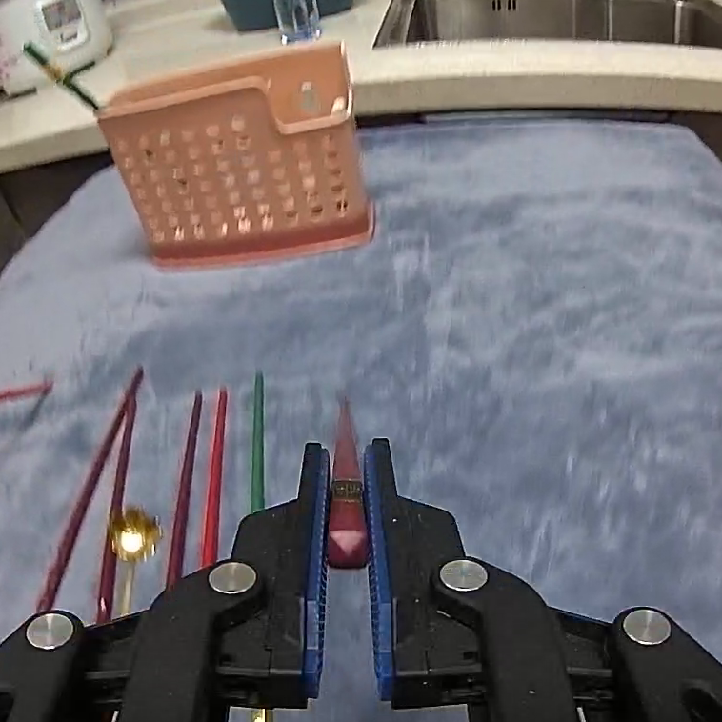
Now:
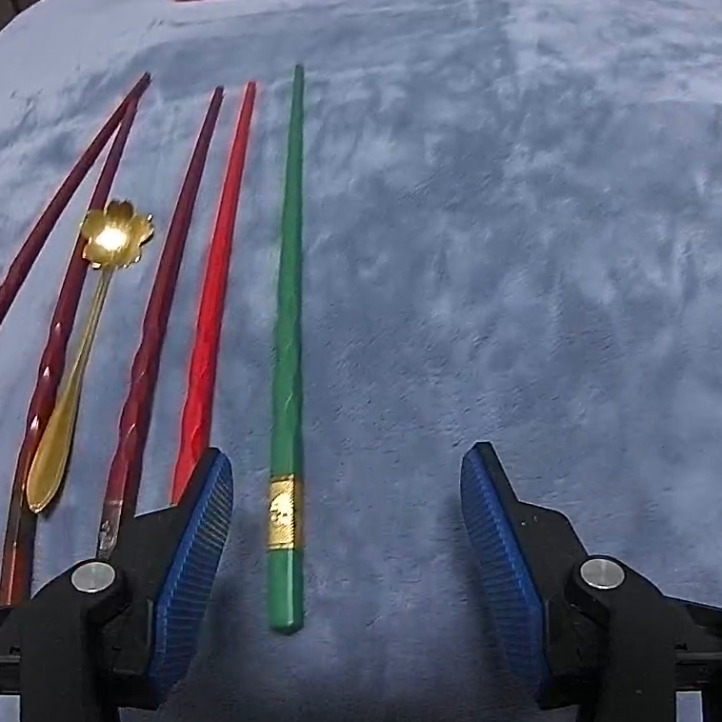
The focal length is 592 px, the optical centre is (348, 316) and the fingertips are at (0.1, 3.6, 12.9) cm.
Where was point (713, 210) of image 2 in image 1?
[575, 491]
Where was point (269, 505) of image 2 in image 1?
out of view
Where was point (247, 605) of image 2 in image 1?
out of view
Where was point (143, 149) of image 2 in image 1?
[145, 450]
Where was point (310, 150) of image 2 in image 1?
[269, 463]
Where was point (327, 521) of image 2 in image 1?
out of view
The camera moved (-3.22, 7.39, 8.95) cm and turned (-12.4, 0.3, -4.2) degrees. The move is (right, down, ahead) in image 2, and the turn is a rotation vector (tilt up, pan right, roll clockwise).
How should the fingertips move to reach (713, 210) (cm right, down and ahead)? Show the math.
In image 1: (575, 491)
Lens distortion: too large to triangulate
Depth ≈ 18.5 cm
Right of the camera ≈ 13.4 cm
Down from the camera ≈ -3.9 cm
From the fingertips = (right, down, depth) − fingertips = (13.4, -3.9, 18.5) − (0.1, 3.6, 12.9) = (13.3, -7.5, 5.6) cm
Between the fingers? no
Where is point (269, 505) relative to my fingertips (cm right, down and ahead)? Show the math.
In image 1: out of view, so can't triangulate
Depth ≈ 14.3 cm
Right of the camera ≈ -2.0 cm
Down from the camera ≈ 4.8 cm
From the fingertips = (right, down, depth) − fingertips = (-2.0, 4.8, 14.3) − (0.1, 3.6, 12.9) = (-2.1, 1.2, 1.4) cm
Between the fingers? maybe
